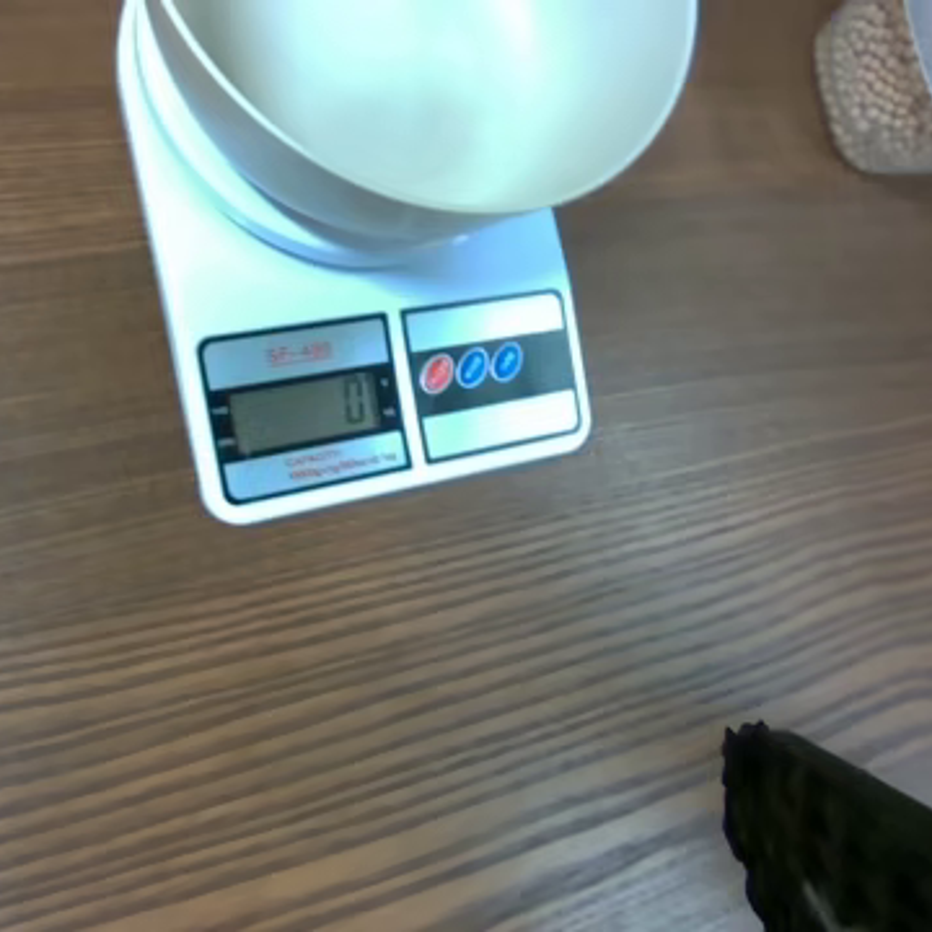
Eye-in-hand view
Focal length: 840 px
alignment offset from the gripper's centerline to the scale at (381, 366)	9mm to the right, then 25mm down
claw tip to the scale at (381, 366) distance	210mm
